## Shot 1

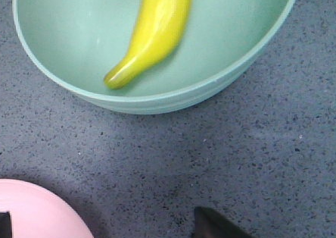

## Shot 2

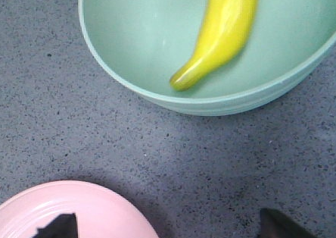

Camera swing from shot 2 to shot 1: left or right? right
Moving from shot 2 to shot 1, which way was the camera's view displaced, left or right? right
